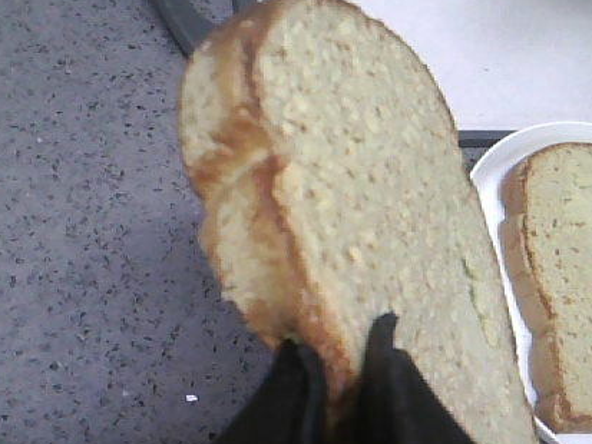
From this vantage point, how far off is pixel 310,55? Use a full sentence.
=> Along the camera's viewing axis, pixel 310,55 is 14 centimeters out.
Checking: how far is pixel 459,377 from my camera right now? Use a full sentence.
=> Along the camera's viewing axis, pixel 459,377 is 15 centimeters out.
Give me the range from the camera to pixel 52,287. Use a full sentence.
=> Along the camera's viewing axis, pixel 52,287 is 27 centimeters out.
